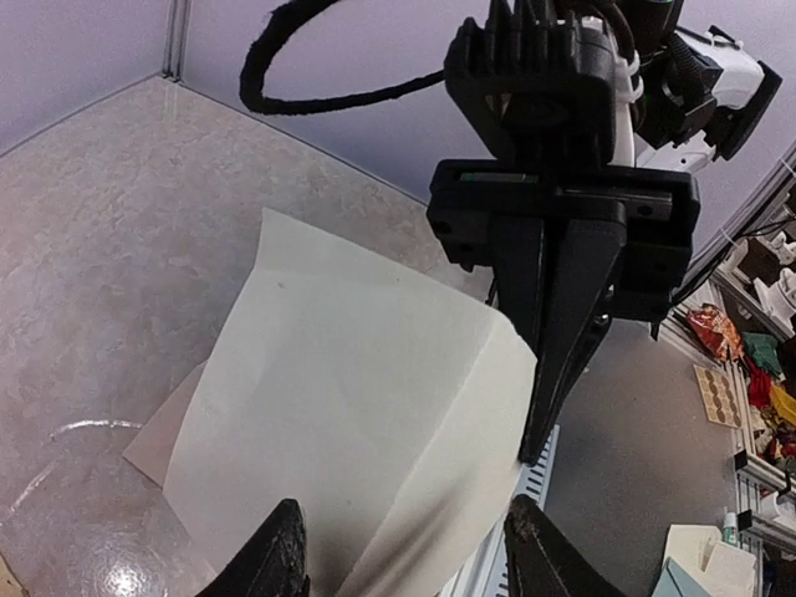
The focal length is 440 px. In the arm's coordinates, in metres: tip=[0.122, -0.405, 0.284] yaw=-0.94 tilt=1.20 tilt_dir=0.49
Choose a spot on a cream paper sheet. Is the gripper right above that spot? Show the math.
Cream paper sheet: at (363, 392)
Spot straight below the gripper: (404, 516)
Gap right in the image ≈ -0.013 m
Gap up in the image ≈ 0.026 m
Image right, in the arm's axes = (cos(yaw), sin(yaw)) = (cos(-0.94), sin(-0.94)) = (0.590, -0.808)
Image up, in the arm's axes = (-sin(yaw), cos(yaw)) = (0.808, 0.590)
Move = gap right * image right + gap up * image up = -0.013 * (0.590, -0.808) + 0.026 * (0.808, 0.590) = (0.013, 0.026) m
Goal = tip + move = (0.122, -0.405) + (0.013, 0.026) = (0.135, -0.379) m
Distance to move = sqrt(0.013^2 + 0.026^2) = 0.029 m
Lined up (within 0.02 m)? 0.029 >= 0.02, so no
